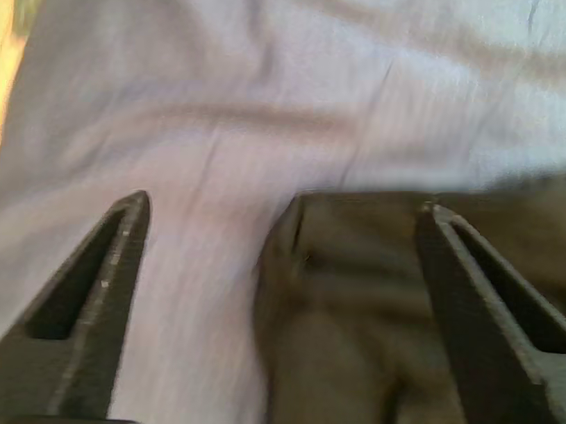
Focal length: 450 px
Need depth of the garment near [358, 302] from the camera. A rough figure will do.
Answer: 21 cm
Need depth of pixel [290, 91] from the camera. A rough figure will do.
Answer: 23 cm
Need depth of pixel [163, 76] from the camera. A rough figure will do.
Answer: 21 cm
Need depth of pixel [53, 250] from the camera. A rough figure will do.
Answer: 19 cm
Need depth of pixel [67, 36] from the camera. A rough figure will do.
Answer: 21 cm
